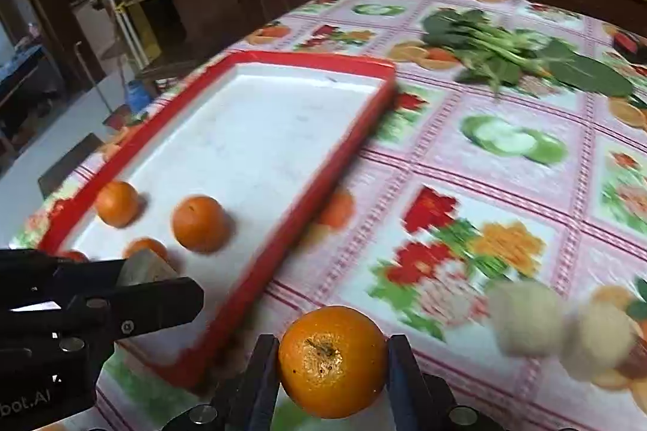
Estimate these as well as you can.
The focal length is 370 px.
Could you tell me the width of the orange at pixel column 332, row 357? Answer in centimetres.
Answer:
3.2
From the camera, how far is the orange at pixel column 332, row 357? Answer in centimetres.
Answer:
10.0
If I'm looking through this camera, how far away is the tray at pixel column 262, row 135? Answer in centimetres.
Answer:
29.9
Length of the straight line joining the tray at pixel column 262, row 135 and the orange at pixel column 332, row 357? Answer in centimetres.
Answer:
24.2
